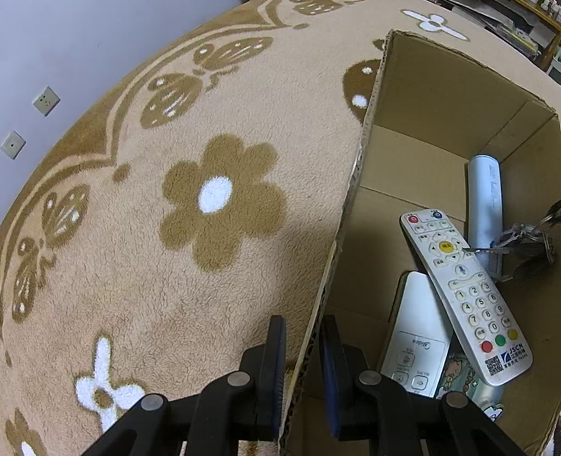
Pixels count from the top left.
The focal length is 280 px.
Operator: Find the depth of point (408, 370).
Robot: 158 mm
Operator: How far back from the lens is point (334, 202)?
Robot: 217 mm
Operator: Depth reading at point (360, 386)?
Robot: 69 mm
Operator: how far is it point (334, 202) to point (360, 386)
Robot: 163 mm
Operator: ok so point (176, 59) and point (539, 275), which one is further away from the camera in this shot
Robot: Point (176, 59)
